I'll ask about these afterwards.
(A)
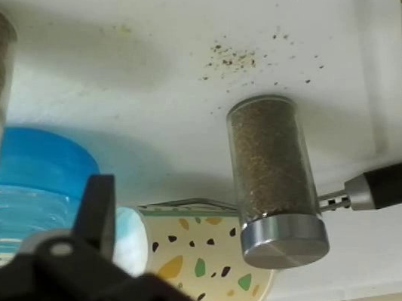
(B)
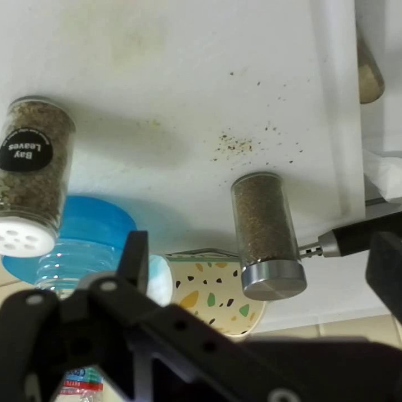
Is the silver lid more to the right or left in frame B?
right
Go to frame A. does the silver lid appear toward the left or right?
right
